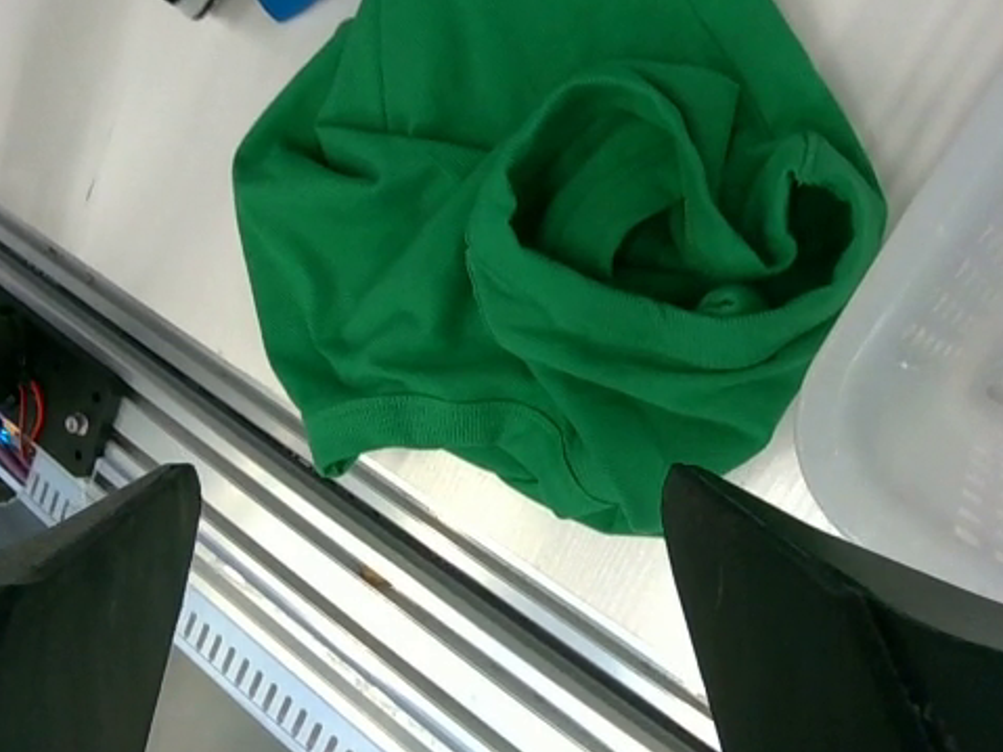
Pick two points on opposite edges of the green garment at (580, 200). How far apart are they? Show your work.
Physical span: about 26.1 cm
Edges: (237, 200), (880, 200)
Span in the image = 880 - 237 = 643 px
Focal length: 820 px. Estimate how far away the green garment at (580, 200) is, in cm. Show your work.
Distance = focal length * physical span / span in the image = 820 * 26.1 / 643 = 33.3 cm
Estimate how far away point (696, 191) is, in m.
0.29
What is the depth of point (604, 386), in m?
0.31
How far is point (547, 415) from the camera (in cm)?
34.4
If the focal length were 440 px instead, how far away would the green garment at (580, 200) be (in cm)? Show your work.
Distance = focal length * physical span / span in the image = 440 * 26.1 / 643 = 17.9 cm
